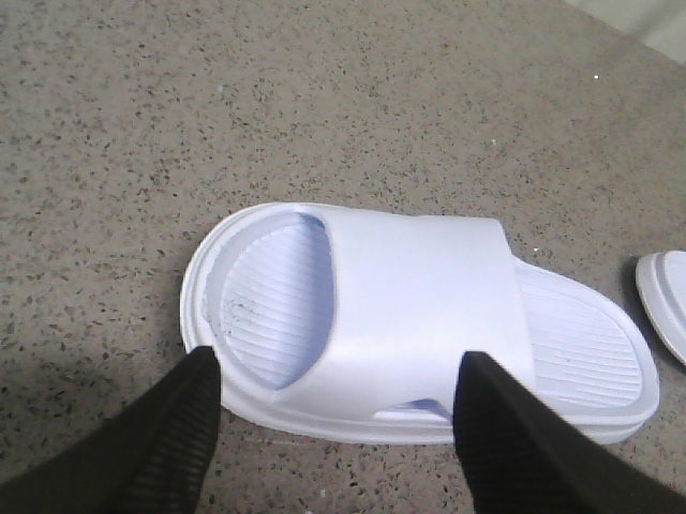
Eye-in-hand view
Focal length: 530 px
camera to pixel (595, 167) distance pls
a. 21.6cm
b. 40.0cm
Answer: b
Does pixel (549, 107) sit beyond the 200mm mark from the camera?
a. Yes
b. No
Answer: a
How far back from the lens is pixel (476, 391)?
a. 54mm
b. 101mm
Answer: b
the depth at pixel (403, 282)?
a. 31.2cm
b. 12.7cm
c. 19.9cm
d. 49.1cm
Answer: c
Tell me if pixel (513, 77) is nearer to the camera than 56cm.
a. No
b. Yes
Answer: b
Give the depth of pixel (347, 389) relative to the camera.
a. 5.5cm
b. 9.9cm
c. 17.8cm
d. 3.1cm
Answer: c
